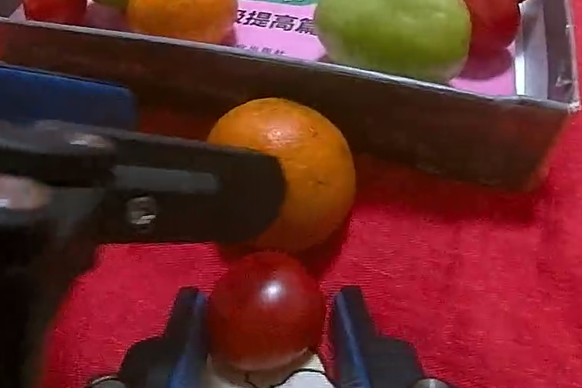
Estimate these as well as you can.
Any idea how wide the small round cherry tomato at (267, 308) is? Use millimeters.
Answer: 29 millimeters
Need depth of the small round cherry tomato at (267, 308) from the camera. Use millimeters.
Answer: 108 millimeters
